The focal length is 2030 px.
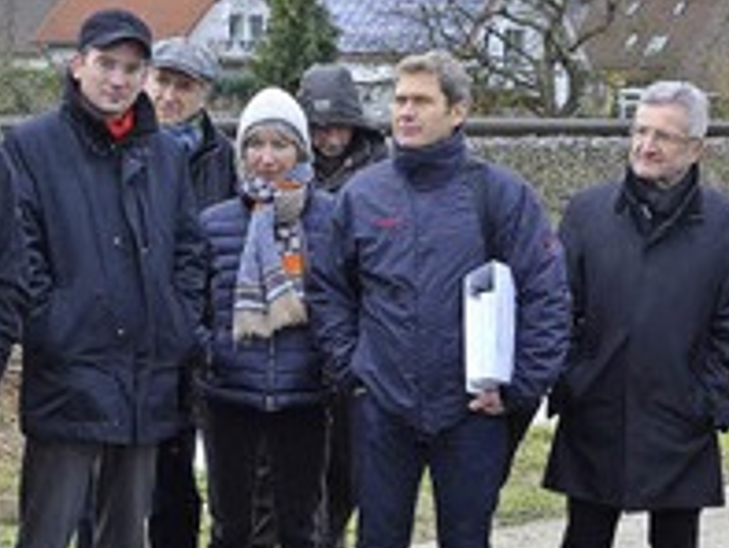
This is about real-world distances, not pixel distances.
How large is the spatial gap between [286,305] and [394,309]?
34 cm

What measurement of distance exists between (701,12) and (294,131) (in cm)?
4777

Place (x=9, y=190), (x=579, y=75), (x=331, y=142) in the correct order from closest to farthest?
(x=9, y=190), (x=331, y=142), (x=579, y=75)

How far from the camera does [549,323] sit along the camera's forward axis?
17.9ft

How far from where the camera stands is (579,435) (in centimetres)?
567

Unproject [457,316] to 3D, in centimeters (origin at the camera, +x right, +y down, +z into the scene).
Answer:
(24, 11, 539)

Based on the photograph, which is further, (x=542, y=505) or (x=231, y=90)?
(x=231, y=90)

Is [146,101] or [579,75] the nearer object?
[146,101]

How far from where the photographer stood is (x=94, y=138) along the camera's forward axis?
17.3 feet

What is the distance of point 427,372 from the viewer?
5.36 m

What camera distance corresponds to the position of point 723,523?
7719 millimetres

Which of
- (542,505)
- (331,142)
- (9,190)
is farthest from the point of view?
(542,505)

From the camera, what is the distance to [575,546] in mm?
5826

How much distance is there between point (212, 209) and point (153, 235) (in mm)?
542

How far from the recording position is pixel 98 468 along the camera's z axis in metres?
5.33

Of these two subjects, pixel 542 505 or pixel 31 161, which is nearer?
pixel 31 161

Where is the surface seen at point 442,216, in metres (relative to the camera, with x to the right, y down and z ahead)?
(0.20, -0.15, 5.43)

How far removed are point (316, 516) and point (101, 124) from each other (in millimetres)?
1311

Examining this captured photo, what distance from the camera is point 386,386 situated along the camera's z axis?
17.6ft

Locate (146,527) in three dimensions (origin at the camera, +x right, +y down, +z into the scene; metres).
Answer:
(-0.61, 0.71, 5.66)

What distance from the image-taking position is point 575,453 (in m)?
5.69

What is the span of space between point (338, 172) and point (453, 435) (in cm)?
105

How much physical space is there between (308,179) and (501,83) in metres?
33.3
